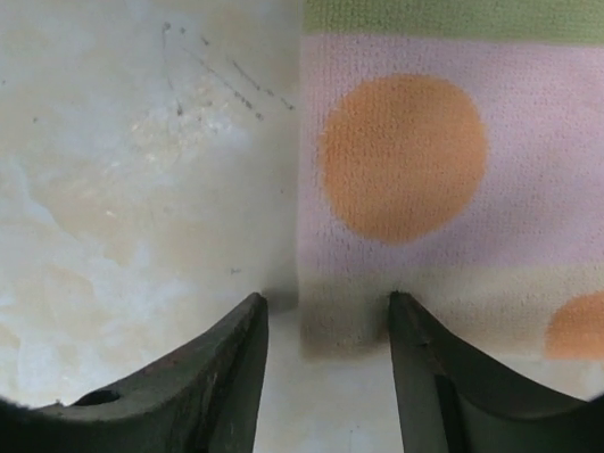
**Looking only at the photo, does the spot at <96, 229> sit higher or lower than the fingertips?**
The spot at <96, 229> is higher in the photo.

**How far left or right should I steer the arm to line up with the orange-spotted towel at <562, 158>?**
67 mm right, more or less.

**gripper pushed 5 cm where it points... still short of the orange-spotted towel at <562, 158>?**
Nope.

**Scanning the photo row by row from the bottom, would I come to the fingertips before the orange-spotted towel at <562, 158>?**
Yep.

